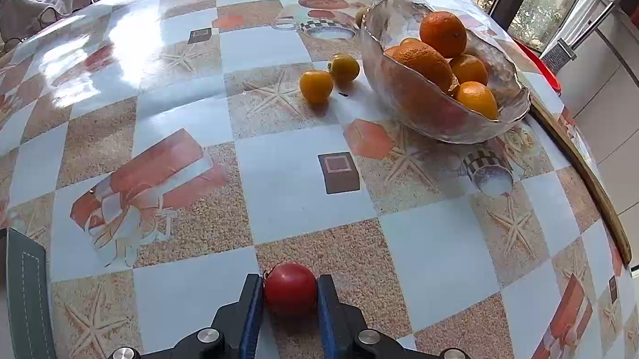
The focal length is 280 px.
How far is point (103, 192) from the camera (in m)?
0.144
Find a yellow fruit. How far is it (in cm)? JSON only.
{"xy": [472, 93], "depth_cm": 14.5}
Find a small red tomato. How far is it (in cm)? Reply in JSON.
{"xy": [290, 285], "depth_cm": 11.3}
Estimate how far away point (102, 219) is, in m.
0.137
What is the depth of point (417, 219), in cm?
14.4
